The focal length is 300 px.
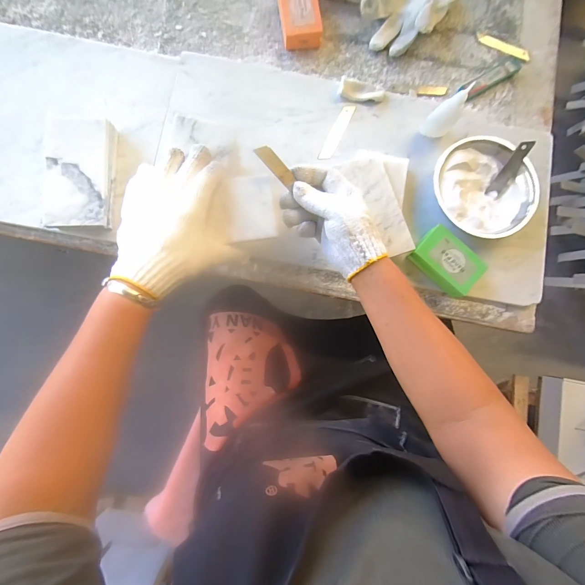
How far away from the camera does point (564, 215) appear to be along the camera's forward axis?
1.31m

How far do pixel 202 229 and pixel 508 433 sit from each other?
1.204ft

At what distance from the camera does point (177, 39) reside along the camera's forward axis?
0.48m

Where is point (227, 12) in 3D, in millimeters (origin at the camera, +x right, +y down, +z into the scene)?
(-107, -462, 492)

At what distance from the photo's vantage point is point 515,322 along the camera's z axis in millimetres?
471

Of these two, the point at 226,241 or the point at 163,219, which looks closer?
the point at 163,219

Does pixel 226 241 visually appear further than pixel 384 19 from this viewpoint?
No

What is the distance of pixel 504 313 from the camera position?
18.34 inches

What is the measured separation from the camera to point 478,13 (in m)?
0.51

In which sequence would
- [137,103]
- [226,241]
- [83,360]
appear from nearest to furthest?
1. [83,360]
2. [226,241]
3. [137,103]

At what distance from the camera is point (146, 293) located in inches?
11.21

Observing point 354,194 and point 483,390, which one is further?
point 354,194

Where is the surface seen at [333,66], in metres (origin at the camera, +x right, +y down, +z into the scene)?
(0.067, -0.368, 0.485)

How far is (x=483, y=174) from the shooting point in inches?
17.54

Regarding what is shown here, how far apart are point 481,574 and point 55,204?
0.55 metres

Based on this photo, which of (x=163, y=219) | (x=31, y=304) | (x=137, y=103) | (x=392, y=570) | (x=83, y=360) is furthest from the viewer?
(x=31, y=304)

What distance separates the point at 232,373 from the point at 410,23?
63.7cm

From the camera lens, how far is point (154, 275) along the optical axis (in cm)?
28.9

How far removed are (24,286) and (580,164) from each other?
2.50 metres

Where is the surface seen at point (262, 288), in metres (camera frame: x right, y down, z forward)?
(-0.061, -0.008, 0.611)

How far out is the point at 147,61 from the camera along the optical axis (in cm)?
46.1

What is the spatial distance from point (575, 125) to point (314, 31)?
154.7 centimetres

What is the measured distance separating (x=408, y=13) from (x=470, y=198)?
0.33m
